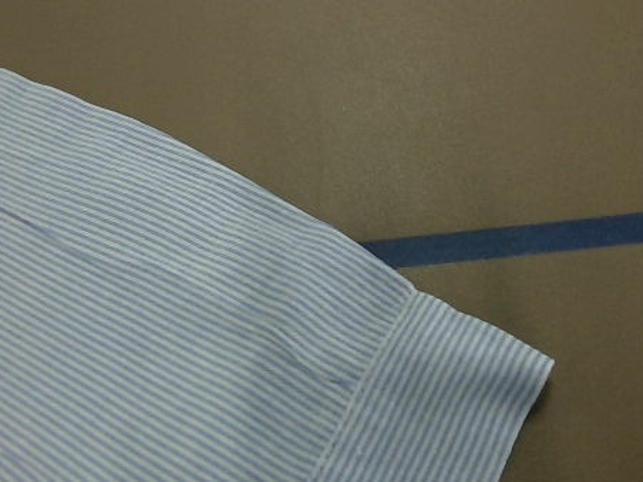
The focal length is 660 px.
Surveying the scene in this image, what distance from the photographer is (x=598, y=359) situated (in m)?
0.18

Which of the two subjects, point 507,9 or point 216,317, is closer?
point 216,317

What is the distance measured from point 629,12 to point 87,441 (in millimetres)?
229

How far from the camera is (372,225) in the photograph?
21.0cm

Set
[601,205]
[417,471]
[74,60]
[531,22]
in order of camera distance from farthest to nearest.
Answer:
1. [74,60]
2. [531,22]
3. [601,205]
4. [417,471]

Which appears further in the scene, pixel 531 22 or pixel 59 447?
pixel 531 22

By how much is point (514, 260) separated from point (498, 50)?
0.267 feet

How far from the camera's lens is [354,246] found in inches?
8.14

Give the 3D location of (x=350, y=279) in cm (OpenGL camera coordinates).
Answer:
(0.9, -1.2, -20.3)

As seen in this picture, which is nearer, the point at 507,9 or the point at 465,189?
the point at 465,189

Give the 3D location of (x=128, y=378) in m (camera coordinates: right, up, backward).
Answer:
(-0.058, -0.042, -0.200)

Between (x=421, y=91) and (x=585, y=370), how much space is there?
107mm

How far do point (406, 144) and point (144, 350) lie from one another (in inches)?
4.24

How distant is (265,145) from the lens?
0.751ft

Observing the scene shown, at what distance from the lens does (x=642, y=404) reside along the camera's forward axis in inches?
6.93

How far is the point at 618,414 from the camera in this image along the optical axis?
176 millimetres

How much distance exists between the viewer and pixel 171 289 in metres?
0.21

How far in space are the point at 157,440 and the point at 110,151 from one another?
105mm

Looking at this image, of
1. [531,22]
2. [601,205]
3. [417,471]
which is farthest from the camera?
[531,22]

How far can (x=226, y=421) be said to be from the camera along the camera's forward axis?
0.19 meters

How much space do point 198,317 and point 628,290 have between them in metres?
0.13

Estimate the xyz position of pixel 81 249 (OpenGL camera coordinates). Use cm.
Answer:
(-8.0, -0.3, -22.1)

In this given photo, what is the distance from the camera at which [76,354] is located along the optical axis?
0.21m
